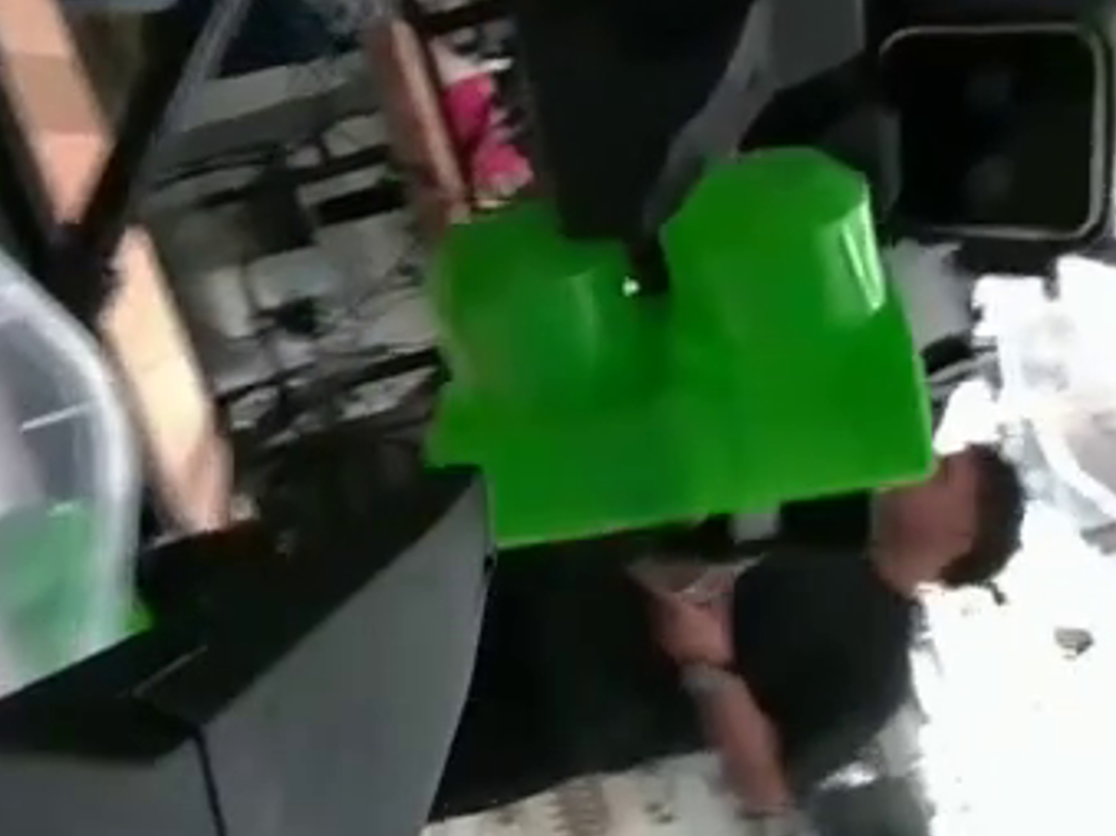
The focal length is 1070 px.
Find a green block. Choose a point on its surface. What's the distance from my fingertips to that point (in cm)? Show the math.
Where the fingertips would meet: pixel (797, 531), depth ≈ 10.9 cm
Green block: pixel (689, 406), depth ≈ 13.3 cm
Forward = object depth - fingertip depth = 13.3 - 10.9 = 2.4 cm
Right of the fingertips ≈ -1.1 cm
Down from the fingertips ≈ -1.1 cm
Total distance = √(forward² + right² + down²) = √(2.4² + (-1.1)² + (-1.1)²) = 2.9 cm
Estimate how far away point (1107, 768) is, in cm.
319.5
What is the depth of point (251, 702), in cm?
6.5
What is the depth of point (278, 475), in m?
0.533
